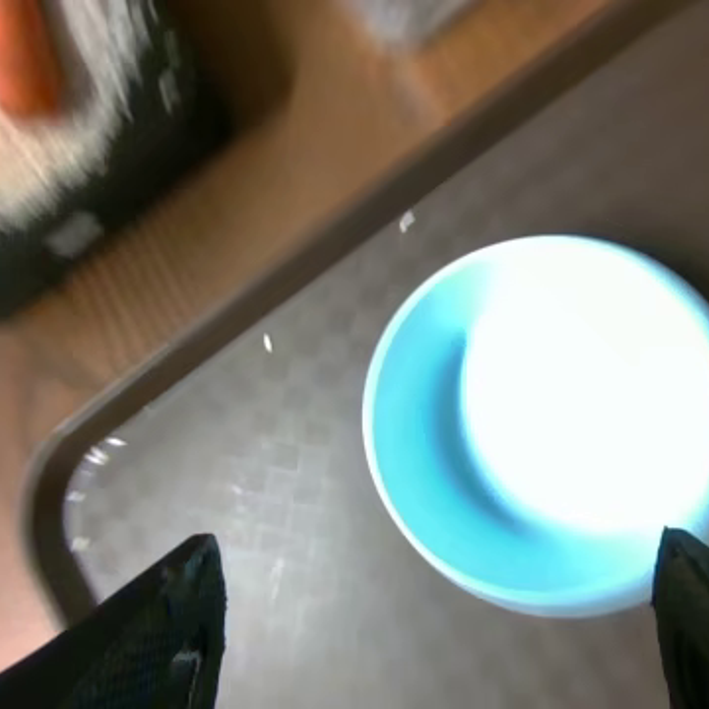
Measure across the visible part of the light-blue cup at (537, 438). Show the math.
Actual size ≈ 12.3 cm
Endpoints: (414, 544), (702, 298)
Size in the image = √((702 - 414)² + (544 - 298)²) = 379 px
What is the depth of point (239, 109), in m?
0.297
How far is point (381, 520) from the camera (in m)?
0.264
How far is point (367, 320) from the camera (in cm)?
27.3
